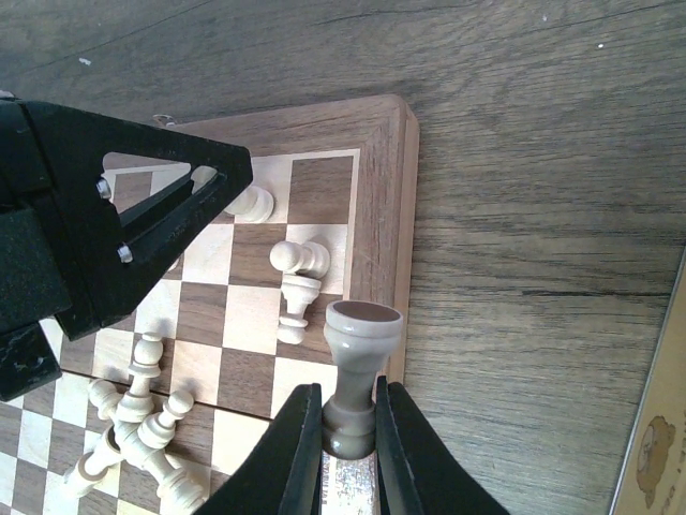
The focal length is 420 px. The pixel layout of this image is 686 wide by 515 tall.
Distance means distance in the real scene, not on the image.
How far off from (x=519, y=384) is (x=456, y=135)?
4.35 inches

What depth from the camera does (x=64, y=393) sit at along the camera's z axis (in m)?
0.246

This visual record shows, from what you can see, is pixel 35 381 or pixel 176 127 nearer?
pixel 35 381

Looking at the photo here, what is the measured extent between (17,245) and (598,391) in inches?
7.61

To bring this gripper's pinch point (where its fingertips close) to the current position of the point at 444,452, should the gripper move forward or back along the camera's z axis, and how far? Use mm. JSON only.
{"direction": "back", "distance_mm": 32}

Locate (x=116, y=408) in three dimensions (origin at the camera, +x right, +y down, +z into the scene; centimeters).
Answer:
(-11.5, 7.7, 21.1)

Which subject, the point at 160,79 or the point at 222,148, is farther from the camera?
the point at 160,79

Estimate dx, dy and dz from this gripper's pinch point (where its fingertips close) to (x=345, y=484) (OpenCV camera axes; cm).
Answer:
(0.0, 5.7, 7.3)

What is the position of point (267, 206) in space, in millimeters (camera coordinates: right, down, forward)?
(-34, -24, 194)

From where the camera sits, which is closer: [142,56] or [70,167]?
[70,167]

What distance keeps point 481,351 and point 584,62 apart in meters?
0.126

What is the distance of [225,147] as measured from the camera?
0.159 m

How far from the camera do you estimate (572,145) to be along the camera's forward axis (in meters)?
0.169

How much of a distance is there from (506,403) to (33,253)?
171 millimetres

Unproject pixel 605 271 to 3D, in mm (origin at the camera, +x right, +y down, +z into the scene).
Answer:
(102, 6, 160)

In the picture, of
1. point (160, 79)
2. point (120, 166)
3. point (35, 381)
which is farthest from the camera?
point (160, 79)

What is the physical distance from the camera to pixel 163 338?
0.712 ft

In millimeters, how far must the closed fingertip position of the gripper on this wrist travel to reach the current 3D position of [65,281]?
85

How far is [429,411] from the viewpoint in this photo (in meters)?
0.182

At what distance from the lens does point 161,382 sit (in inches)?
8.43

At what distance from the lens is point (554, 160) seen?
0.171m

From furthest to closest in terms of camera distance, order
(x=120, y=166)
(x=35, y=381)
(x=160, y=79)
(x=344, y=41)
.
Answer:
(x=160, y=79) → (x=120, y=166) → (x=344, y=41) → (x=35, y=381)

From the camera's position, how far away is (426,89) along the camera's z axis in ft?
0.648

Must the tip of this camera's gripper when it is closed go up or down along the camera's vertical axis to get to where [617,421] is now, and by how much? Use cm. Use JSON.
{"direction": "down", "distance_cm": 2.6}

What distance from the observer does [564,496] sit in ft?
0.518

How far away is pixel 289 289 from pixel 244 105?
12.9 centimetres

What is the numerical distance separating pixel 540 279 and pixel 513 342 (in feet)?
0.092
